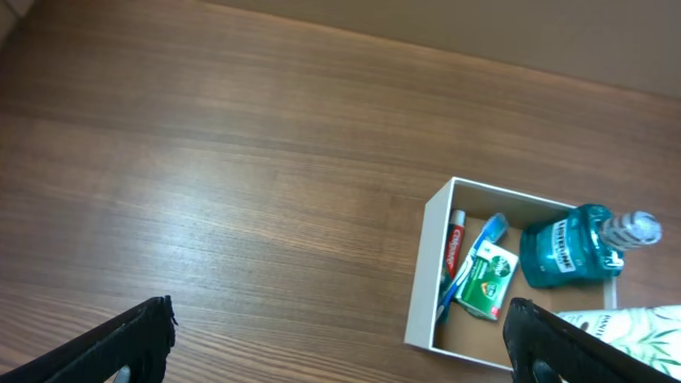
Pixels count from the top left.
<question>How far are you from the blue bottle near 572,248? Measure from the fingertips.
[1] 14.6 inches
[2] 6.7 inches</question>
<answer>1</answer>
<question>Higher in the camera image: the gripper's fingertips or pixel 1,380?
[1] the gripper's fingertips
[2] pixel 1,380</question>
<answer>1</answer>
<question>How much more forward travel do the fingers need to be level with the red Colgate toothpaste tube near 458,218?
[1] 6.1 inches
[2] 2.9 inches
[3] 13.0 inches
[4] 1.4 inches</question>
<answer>3</answer>
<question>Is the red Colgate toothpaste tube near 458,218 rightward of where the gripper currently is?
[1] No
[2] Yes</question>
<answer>2</answer>
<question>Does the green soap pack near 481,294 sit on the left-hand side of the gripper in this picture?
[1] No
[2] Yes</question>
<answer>1</answer>
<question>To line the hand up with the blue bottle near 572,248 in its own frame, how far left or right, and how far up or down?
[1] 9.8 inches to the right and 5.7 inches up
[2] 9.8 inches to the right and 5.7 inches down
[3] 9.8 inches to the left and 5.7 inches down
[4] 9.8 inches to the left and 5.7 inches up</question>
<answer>2</answer>
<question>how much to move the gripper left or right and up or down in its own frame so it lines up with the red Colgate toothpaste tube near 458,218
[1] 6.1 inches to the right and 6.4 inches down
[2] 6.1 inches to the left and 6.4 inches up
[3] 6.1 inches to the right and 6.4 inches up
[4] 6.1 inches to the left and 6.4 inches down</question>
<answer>1</answer>
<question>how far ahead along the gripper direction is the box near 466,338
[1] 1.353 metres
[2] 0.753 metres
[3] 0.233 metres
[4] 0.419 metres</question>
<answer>3</answer>
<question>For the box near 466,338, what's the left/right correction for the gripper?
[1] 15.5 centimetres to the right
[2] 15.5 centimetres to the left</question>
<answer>1</answer>
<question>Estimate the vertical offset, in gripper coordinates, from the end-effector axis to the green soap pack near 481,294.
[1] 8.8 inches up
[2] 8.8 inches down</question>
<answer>2</answer>
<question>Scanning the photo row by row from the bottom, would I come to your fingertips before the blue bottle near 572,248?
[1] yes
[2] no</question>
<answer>1</answer>
